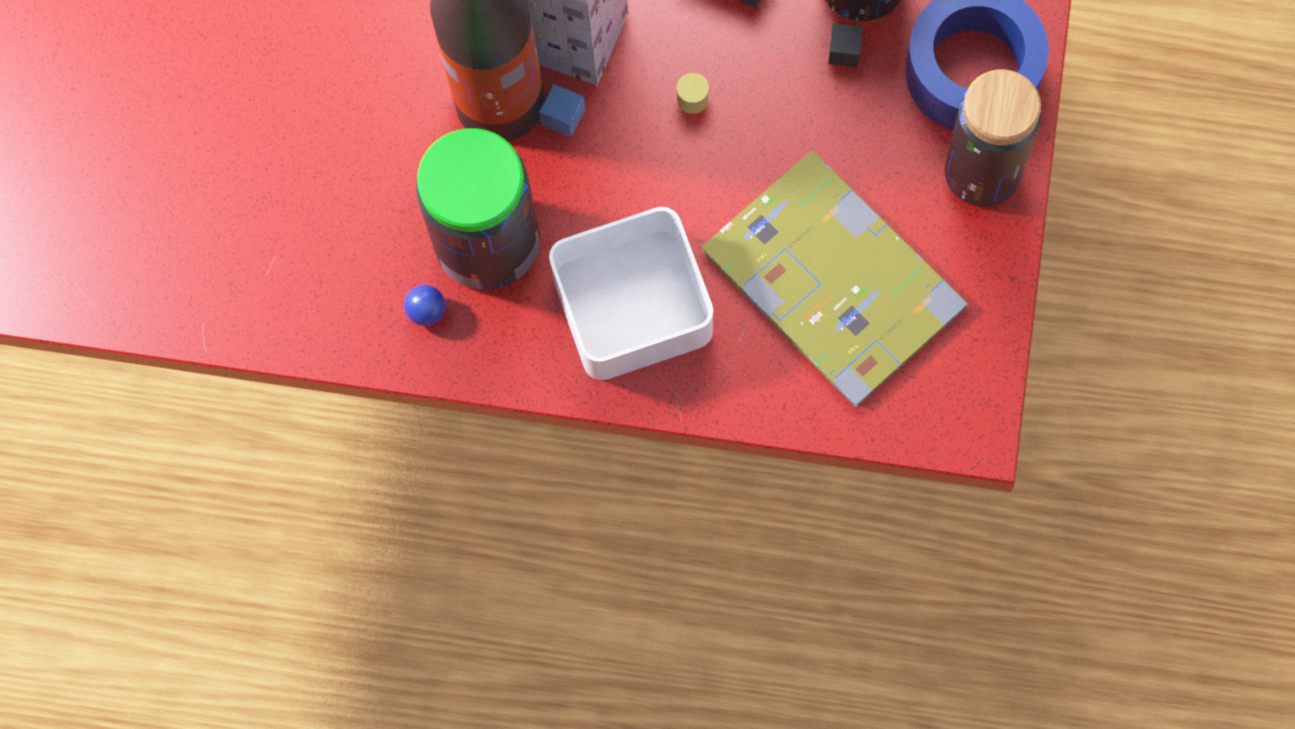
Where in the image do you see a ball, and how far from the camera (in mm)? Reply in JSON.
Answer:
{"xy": [425, 305], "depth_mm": 1916}

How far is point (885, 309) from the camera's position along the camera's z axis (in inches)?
75.93

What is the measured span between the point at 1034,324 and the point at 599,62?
91.7 cm

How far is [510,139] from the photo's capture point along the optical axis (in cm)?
198.7

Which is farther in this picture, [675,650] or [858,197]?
[675,650]

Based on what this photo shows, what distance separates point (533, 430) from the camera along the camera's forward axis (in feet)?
8.88

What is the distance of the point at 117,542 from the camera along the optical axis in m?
2.68

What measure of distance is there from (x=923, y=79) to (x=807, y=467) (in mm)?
821

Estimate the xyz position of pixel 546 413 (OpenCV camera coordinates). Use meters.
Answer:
(-0.082, 0.040, 1.921)

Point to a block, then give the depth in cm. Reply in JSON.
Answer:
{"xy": [845, 45], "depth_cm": 198.0}

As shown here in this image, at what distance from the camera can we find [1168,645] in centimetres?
261.6

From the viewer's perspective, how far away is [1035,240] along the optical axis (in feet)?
6.41

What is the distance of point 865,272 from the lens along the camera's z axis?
193.8 cm

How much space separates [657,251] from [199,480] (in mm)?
936

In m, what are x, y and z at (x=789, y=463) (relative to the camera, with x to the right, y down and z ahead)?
(0.161, 0.112, 2.688)

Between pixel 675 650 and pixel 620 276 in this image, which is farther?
pixel 675 650

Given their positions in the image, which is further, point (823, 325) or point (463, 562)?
point (463, 562)

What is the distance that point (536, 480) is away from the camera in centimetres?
269.0

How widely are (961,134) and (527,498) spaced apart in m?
0.97
